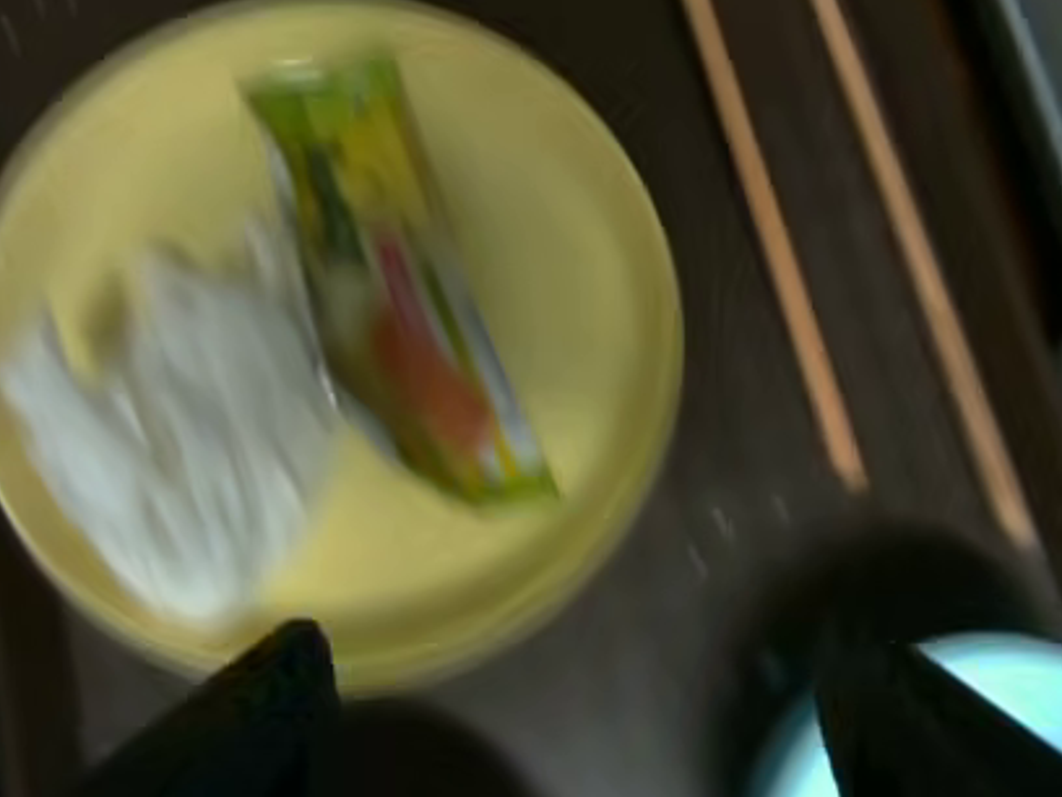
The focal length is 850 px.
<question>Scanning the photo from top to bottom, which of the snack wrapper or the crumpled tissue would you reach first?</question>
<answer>the snack wrapper</answer>
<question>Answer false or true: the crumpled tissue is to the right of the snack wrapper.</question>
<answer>false</answer>
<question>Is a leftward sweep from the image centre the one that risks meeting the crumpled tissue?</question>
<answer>yes</answer>
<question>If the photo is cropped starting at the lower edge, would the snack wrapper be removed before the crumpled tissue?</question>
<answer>no</answer>
